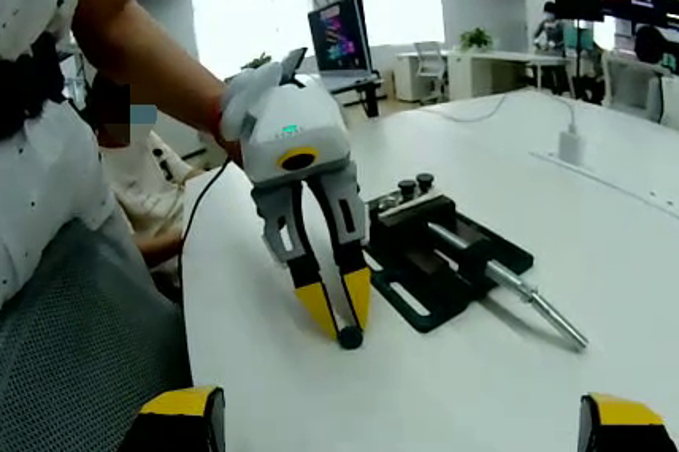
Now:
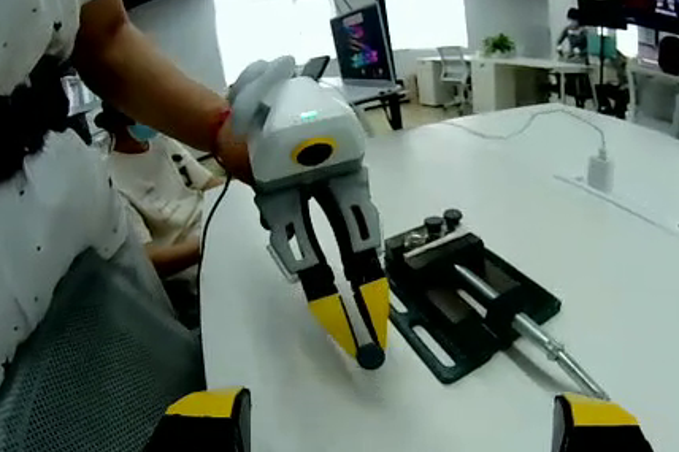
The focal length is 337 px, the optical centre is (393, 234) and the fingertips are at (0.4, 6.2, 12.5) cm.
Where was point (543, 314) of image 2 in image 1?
[517, 267]
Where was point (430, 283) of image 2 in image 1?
[407, 246]
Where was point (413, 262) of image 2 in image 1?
[387, 221]
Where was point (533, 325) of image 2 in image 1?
[505, 270]
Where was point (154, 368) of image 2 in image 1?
[137, 336]
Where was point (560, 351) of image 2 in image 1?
[534, 292]
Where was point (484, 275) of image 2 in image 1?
[456, 230]
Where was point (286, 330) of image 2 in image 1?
[272, 304]
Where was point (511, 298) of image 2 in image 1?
[484, 250]
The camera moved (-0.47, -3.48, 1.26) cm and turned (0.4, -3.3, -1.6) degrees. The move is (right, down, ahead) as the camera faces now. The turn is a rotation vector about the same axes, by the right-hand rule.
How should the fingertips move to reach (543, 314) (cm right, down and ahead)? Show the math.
Same point in image 1: (517, 267)
Lens distortion: too large to triangulate
Depth: about 27.5 cm
Right of the camera: about 13.4 cm
Down from the camera: about 7.2 cm
From the fingertips = (right, down, depth) - fingertips = (13.4, 7.2, 27.5) - (0.4, 6.2, 12.5) = (13.0, 1.0, 15.0) cm
Between the fingers? no
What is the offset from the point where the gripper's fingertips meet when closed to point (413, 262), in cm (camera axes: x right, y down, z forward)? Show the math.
Same point in image 1: (387, 221)
Lens distortion: small
With the camera's turn undone = (387, 221) rotated by (-0.4, 3.3, 1.6) degrees = (407, 223)
Shift in y = 223 - 262 = -39 px
Pixels from centre = 223 - 234 = -11 px
Depth = (focal length * move down - pixels from centre * move ahead) / shift = (337 * (-3.48) - (-11) * 1.26) / (-39) = (-1172.76 - (-13.86)) / (-39) = -1158.9 / (-39) = 29.7 cm
Right of the camera = (x - centre x) * depth / focal length = (413 - 393) * 29.7 / 337 = 1.8 cm
Down from the camera = (y - centre y) * depth / focal length = (262 - 234) * 29.7 / 337 = 2.5 cm
From the fingertips = (right, down, depth) - fingertips = (1.8, 2.5, 29.7) - (0.4, 6.2, 12.5) = (1.4, -3.7, 17.2) cm
Between the fingers? no
